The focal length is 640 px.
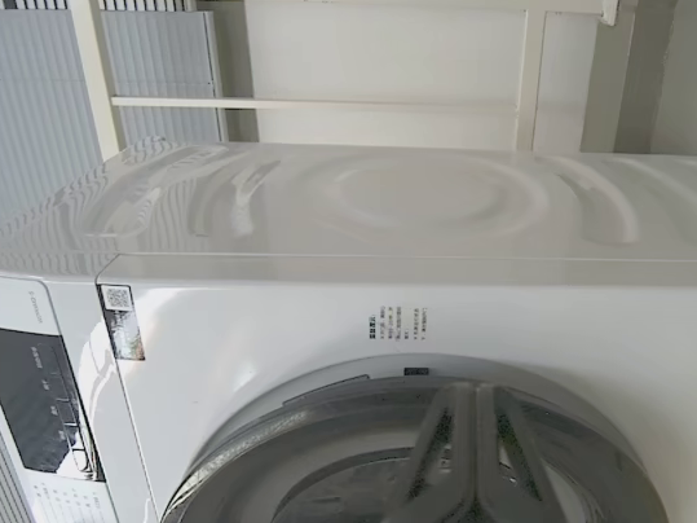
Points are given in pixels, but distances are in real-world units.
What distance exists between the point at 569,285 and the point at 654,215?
17.3cm

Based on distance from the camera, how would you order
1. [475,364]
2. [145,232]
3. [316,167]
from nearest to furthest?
[475,364] < [145,232] < [316,167]

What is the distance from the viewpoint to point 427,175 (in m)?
0.683

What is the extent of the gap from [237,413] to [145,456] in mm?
102

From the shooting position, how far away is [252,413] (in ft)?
1.663

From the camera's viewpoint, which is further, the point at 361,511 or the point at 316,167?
the point at 316,167

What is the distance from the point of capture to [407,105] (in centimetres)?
118.6

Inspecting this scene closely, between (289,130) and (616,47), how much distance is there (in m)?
0.617

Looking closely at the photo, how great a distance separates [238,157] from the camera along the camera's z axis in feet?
2.469

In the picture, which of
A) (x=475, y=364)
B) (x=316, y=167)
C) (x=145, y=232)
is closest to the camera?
(x=475, y=364)

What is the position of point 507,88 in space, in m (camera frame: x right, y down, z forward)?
(0.295, -0.320, 1.165)

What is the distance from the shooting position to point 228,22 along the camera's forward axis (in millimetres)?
1207

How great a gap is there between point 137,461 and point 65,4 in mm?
1033

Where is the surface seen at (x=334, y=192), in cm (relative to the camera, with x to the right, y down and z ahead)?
(-1.2, -6.8, 64.2)

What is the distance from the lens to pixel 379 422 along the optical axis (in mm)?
474

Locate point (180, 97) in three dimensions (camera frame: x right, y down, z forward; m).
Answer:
(-0.308, -0.305, 1.273)

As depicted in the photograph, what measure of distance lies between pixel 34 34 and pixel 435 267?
1.151 m

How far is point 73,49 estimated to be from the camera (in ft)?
4.354

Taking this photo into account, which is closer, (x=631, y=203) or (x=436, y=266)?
(x=436, y=266)

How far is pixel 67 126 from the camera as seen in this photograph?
1.388 meters

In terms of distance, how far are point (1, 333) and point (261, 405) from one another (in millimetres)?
210

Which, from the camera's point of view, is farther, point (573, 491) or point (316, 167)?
point (316, 167)

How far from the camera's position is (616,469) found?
0.459 meters
